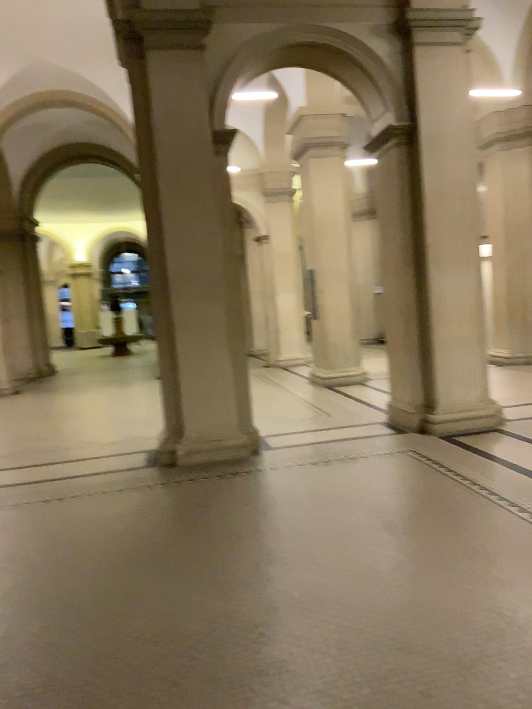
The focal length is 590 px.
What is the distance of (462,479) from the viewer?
459 cm

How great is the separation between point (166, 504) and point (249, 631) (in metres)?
2.02

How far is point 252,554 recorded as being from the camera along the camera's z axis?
3.53 meters

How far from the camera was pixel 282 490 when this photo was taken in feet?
15.4

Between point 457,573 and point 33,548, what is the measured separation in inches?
106

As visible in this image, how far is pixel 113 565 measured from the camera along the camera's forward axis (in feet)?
11.6

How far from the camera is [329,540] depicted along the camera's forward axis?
3645 millimetres

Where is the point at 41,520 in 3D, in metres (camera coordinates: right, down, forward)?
(-1.68, 1.31, 4.45)

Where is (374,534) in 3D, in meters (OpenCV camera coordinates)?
(0.68, 1.17, 3.66)

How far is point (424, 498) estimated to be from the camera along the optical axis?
167 inches

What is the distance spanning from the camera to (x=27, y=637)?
2.80m

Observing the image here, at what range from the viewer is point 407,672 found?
2289 mm

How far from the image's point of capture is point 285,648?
254 centimetres

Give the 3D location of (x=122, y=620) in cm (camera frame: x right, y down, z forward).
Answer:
(-69, 133, 287)
